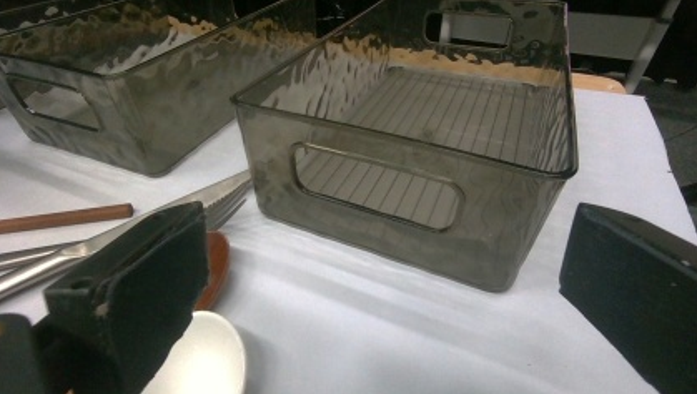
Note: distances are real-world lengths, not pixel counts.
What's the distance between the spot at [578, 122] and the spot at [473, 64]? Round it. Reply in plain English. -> The straight-line distance between the spot at [578, 122] and the spot at [473, 64] is 12 cm.
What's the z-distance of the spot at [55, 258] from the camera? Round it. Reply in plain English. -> In camera coordinates, the spot at [55, 258] has a depth of 19 cm.
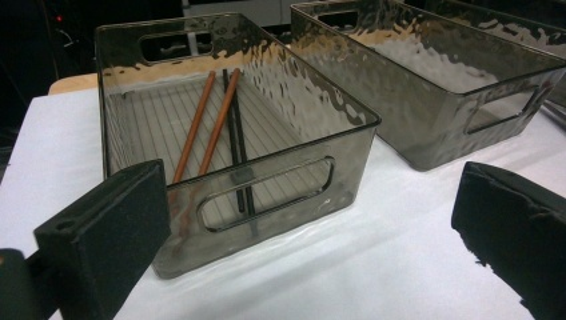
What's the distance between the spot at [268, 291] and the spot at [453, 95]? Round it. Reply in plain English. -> The straight-line distance between the spot at [268, 291] and the spot at [453, 95] is 18 cm.
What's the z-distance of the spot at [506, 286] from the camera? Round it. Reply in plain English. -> In camera coordinates, the spot at [506, 286] has a depth of 18 cm.
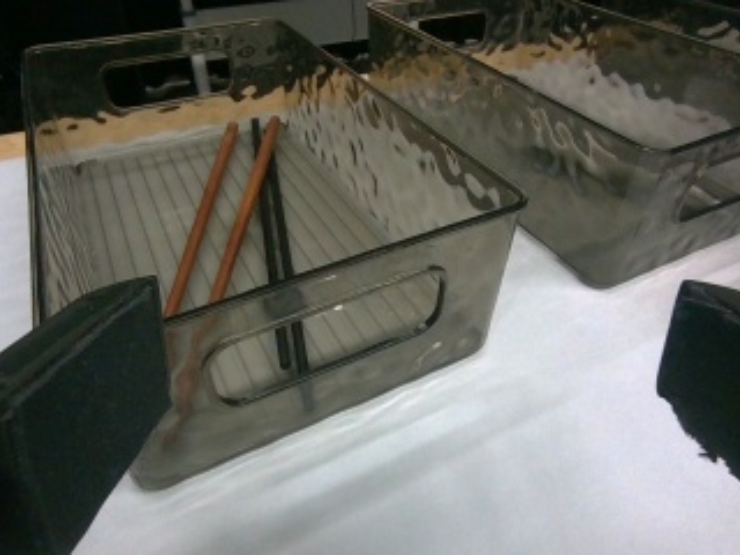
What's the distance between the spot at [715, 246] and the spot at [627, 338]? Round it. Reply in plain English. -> The straight-line distance between the spot at [715, 246] and the spot at [627, 338] is 10 cm.
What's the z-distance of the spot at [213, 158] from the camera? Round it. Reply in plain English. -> In camera coordinates, the spot at [213, 158] has a depth of 34 cm.
